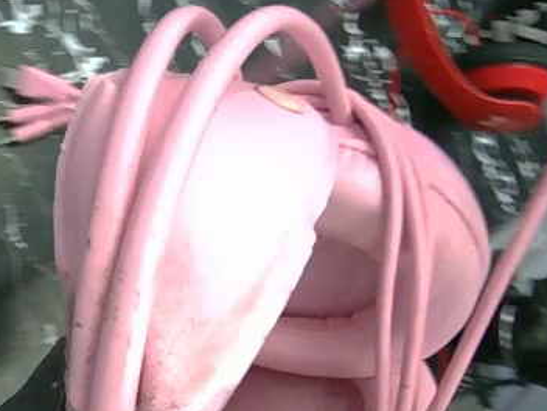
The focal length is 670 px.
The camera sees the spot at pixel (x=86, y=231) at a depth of 9.5 centimeters.
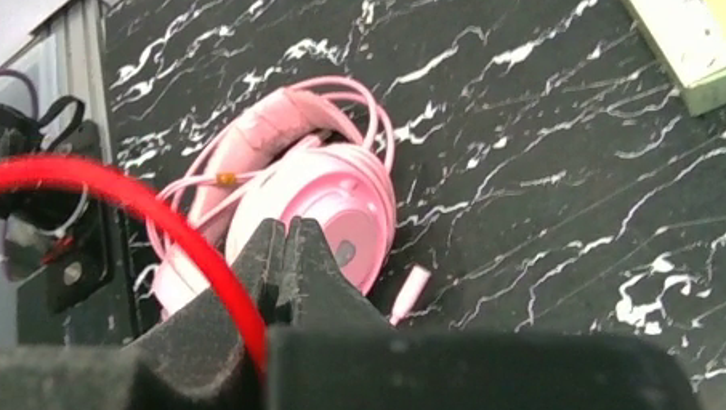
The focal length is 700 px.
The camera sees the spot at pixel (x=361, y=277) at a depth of 42.0 centimeters.
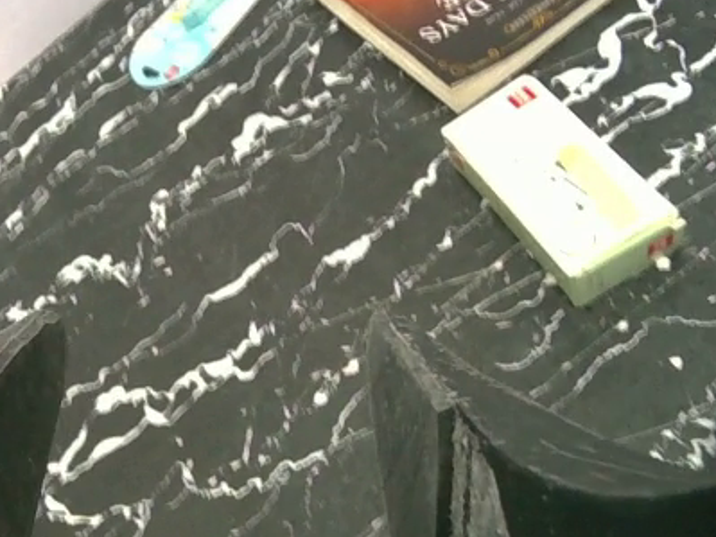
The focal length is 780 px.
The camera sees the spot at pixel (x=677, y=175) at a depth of 39.8 centimeters.
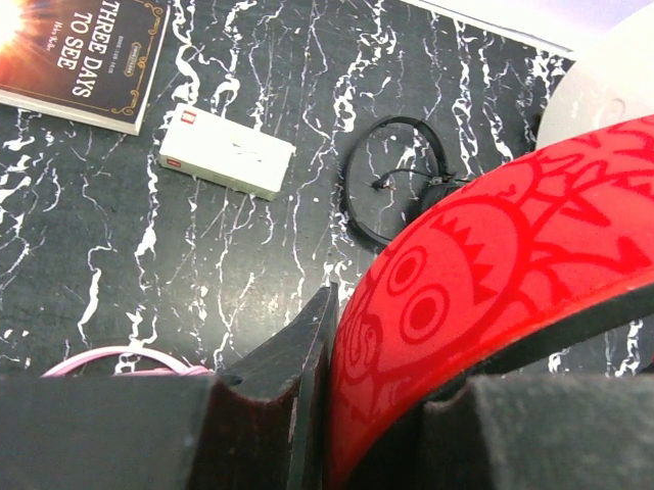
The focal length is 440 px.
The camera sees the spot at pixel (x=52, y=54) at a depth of 41.8 centimeters.
